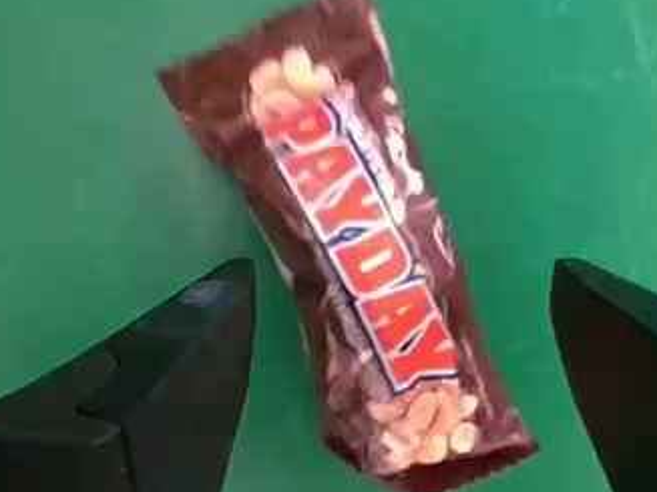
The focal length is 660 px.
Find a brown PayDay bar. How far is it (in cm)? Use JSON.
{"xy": [358, 272], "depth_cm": 11.1}
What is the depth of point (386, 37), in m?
0.141
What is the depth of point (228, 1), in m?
0.137
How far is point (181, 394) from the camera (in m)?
0.070
